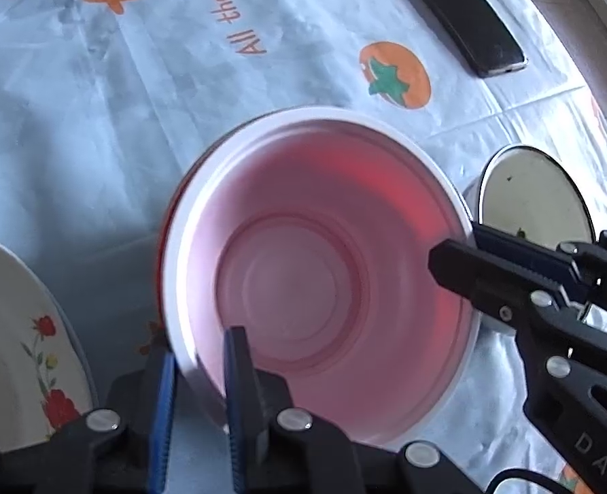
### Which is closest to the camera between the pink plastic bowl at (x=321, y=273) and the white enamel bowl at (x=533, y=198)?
The pink plastic bowl

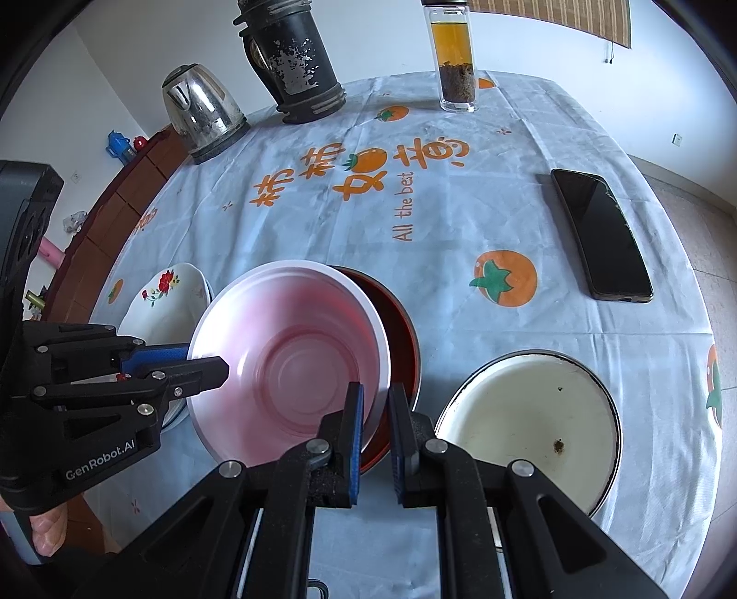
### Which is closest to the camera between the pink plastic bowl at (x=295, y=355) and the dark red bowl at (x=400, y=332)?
The dark red bowl

